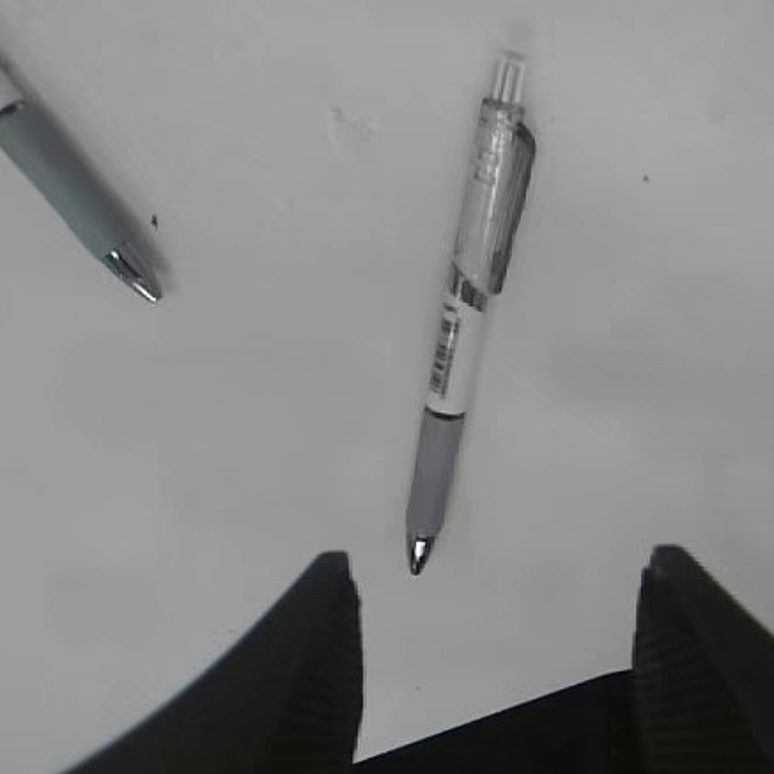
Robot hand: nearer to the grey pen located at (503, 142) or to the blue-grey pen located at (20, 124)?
The grey pen
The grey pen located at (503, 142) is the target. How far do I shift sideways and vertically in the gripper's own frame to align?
Right by 0.2 inches; up by 1.6 inches
